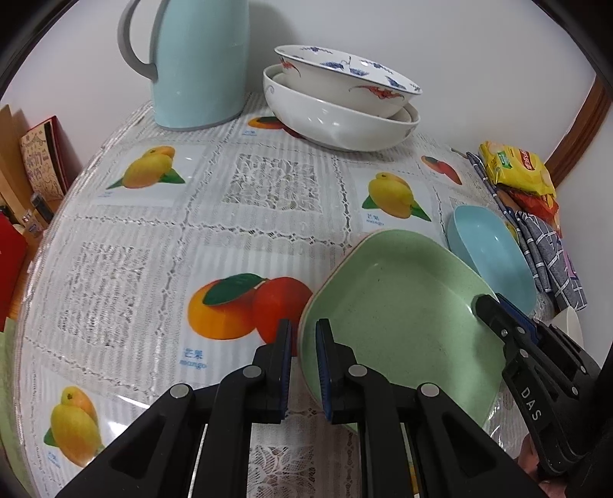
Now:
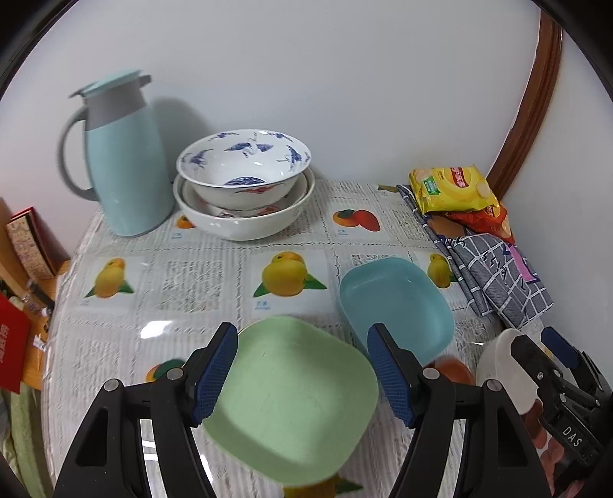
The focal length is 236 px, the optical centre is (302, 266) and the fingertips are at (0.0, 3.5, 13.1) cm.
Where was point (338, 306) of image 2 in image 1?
[445, 240]
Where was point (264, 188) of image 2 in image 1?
[388, 93]
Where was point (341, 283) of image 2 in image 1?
[448, 219]
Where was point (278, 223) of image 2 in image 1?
[387, 138]
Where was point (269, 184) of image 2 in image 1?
[394, 90]
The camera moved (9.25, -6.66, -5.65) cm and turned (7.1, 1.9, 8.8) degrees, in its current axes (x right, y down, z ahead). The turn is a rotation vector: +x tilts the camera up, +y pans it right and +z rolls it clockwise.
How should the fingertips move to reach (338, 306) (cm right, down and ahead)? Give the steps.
In image 1: (445, 240)
Lens distortion: too large to triangulate
Depth ≈ 27.2 cm
Right of the camera = (x − centre x) × depth / focal length = (338 − 302) × 27.2 / 236 = 4.1 cm
Down from the camera = (y − centre y) × depth / focal length = (306 − 266) × 27.2 / 236 = 4.6 cm
Offset = (right, down, depth) − fingertips = (4.1, 4.6, 27.2) − (0.0, 3.5, 13.1) = (4.1, 1.1, 14.1) cm
Between the fingers? no
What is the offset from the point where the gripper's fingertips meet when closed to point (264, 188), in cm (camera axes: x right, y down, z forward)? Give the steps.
In image 1: (388, 93)
Lens distortion: too large to triangulate
Depth ≈ 24.4 cm
Right of the camera ≈ -4.1 cm
Down from the camera ≈ -8.5 cm
Offset = (right, down, depth) − fingertips = (-4.1, -8.5, 24.4) − (0.0, 3.5, 13.1) = (-4.1, -12.0, 11.3) cm
Between the fingers? no
